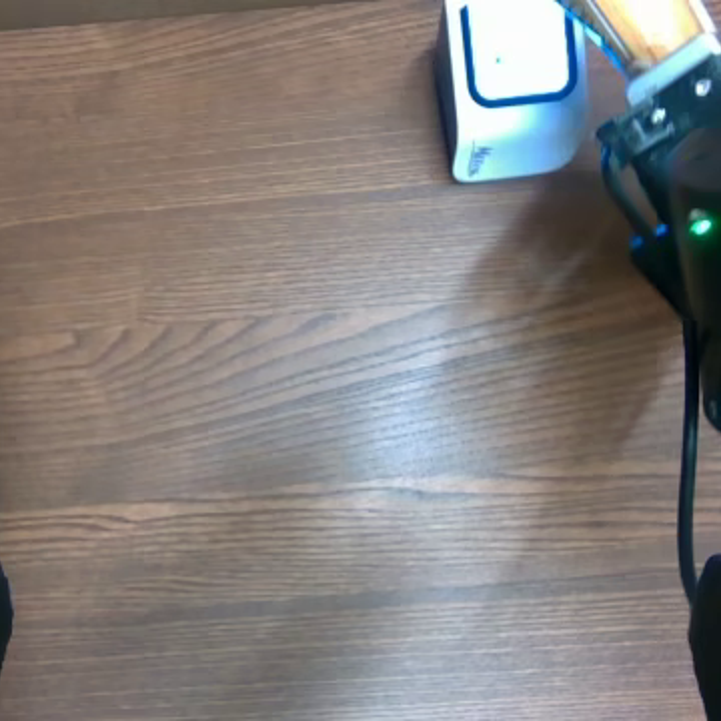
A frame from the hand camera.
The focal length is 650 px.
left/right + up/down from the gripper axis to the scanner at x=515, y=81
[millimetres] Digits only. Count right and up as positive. 115, 51
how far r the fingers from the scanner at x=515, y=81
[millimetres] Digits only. 415
